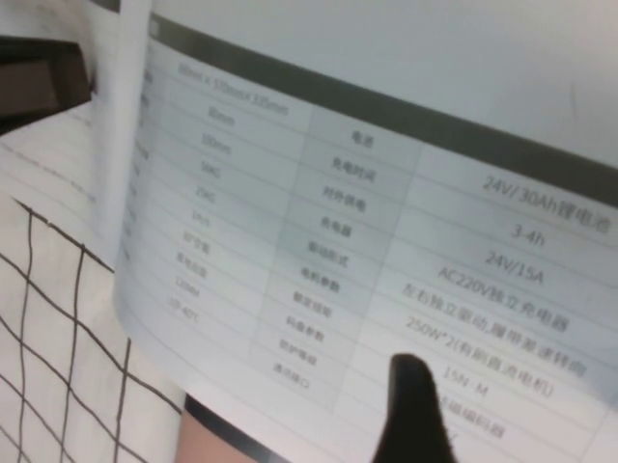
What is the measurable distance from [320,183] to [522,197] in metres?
0.05

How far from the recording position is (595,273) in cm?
13.3

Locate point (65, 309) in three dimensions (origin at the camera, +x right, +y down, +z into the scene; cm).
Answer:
(-12.6, 3.4, 30.7)

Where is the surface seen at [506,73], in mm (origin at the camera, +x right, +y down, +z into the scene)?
(46, -40, 137)

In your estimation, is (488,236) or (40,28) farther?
(40,28)

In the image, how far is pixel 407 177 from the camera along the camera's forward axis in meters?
0.15

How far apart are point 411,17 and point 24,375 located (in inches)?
12.29

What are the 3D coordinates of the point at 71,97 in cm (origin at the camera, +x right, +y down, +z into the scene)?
(-9.2, -5.7, 23.1)

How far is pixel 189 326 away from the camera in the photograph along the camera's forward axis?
0.20 meters

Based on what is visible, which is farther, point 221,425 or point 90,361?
point 90,361

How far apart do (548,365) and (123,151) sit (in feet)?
0.56

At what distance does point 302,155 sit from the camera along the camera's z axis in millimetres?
166

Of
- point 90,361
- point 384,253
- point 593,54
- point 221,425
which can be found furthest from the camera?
point 90,361

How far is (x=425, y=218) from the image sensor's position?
0.15 meters

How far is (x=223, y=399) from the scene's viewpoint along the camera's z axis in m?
0.19

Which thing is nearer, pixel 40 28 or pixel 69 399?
pixel 40 28

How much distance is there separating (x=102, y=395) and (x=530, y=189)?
0.782 feet

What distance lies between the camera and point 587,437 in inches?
5.56

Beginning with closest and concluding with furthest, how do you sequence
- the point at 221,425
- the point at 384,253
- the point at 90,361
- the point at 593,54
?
the point at 593,54
the point at 384,253
the point at 221,425
the point at 90,361

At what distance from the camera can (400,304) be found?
6.20 inches

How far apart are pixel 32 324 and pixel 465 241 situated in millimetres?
276

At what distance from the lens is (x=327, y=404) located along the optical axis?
173mm

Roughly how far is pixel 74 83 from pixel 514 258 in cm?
17.8
